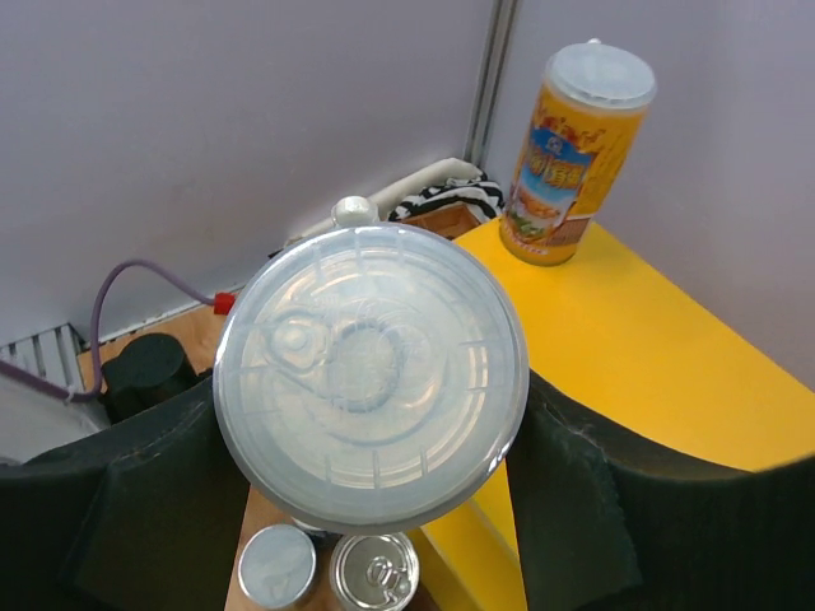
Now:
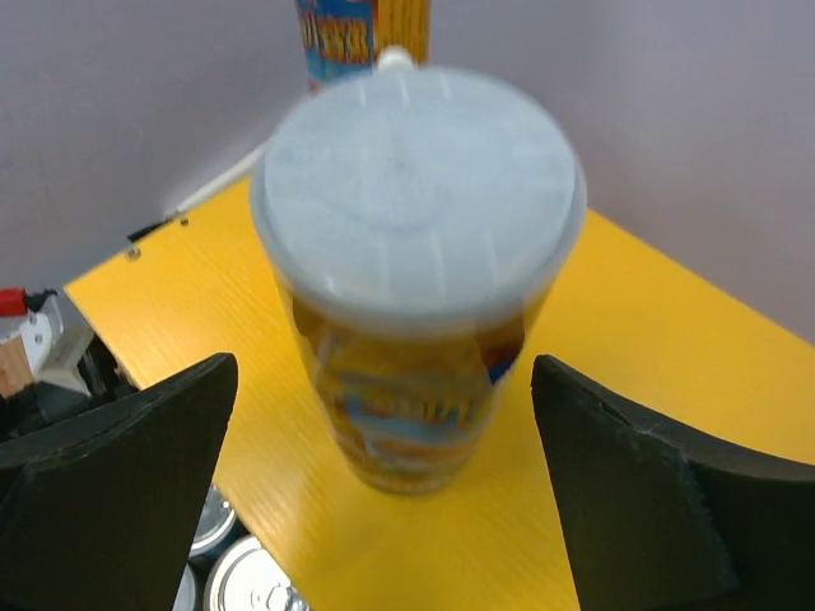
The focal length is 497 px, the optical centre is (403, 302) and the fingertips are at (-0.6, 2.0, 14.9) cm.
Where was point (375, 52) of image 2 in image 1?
[581, 183]
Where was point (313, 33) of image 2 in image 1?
[546, 167]
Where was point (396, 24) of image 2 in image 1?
[602, 169]
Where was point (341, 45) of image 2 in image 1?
[564, 178]
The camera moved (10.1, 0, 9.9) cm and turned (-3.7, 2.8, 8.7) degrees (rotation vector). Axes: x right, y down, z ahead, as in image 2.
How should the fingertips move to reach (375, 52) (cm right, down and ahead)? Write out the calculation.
In image 1: (581, 183)
Lens distortion: small
Corrected for the turn = (581, 183) rotated by (3.7, -2.8, -8.7) degrees = (535, 127)
Disparity in x = 535 − 375 = 160 px
Pixels from centre = 535 − 403 = 132 px
Depth = (focal length × move right − pixels from centre × move ahead) / disparity = (497 × 10.1 − 132 × 9.9) / 160 = (5019.7 − 1306.8) / 160 = 3712.9 / 160 = 23.2 cm
Right of the camera = (x − centre x) × depth / focal length = (375 − 403) × 23.2 / 497 = -1.3 cm
Down from the camera = (y − centre y) × depth / focal length = (52 − 302) × 23.2 / 497 = -11.7 cm
Offset = (right, down, depth) − fingertips = (-1.3, -11.7, 23.2) − (-0.6, 2.0, 14.9) = (-0.7, -13.7, 8.3) cm
Between the fingers? no
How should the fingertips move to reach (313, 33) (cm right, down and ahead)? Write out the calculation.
In image 1: (546, 167)
Lens distortion: small
Corrected for the turn = (546, 167) rotated by (3.7, -2.8, -8.7) degrees = (498, 115)
Disparity in x = 498 − 313 = 185 px
Pixels from centre = 498 − 403 = 95 px
Depth = (focal length × move right − pixels from centre × move ahead) / disparity = (497 × 10.1 − 95 × 9.9) / 185 = (5019.7 − 940.5) / 185 = 4079.2 / 185 = 22.0 cm
Right of the camera = (x − centre x) × depth / focal length = (313 − 403) × 22.0 / 497 = -4.0 cm
Down from the camera = (y − centre y) × depth / focal length = (33 − 302) × 22.0 / 497 = -11.9 cm
Offset = (right, down, depth) − fingertips = (-4.0, -11.9, 22.0) − (-0.6, 2.0, 14.9) = (-3.4, -13.9, 7.1) cm
Between the fingers? no
